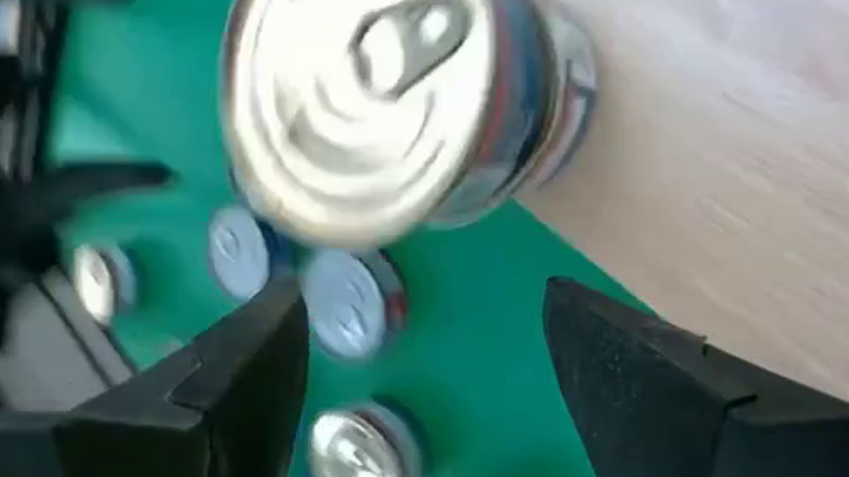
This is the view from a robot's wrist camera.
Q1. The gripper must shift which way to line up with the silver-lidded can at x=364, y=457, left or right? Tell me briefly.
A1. Left for the silver-lidded can at x=364, y=457.

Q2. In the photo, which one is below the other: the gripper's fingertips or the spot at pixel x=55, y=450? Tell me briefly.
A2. The spot at pixel x=55, y=450 appears below the gripper's fingertips in the photo.

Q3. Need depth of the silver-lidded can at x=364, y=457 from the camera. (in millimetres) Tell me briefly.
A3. Around 393 millimetres.

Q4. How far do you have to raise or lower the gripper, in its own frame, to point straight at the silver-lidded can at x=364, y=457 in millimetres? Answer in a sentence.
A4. That's 252 millimetres down, gripper frame.

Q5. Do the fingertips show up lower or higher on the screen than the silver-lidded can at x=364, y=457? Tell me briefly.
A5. The fingertips are higher in the image.

